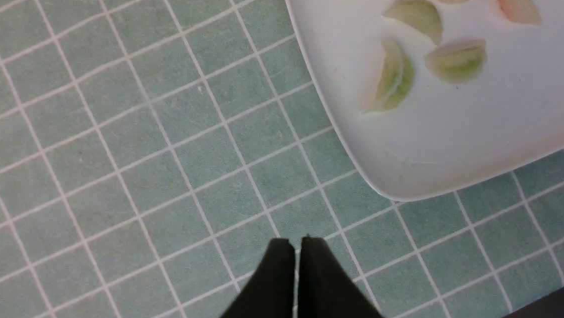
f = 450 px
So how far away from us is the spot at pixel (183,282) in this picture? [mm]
~360 millimeters.

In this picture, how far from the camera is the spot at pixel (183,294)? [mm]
~360 millimeters.

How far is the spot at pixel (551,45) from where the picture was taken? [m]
~0.359 meters.

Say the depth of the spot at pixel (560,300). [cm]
~35.8 centimeters.

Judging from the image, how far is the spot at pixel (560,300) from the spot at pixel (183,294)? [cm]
~29.9 centimeters.

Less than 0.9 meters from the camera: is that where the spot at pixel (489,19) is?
Yes.

